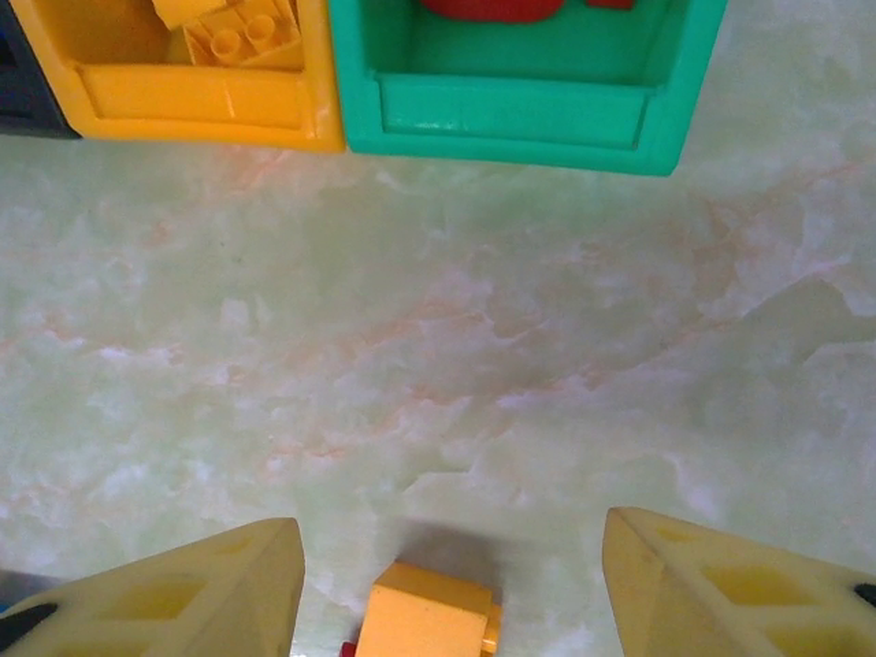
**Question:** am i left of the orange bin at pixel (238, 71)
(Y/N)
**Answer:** N

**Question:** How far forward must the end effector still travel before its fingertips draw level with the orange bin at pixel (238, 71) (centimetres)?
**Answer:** 15.0 centimetres

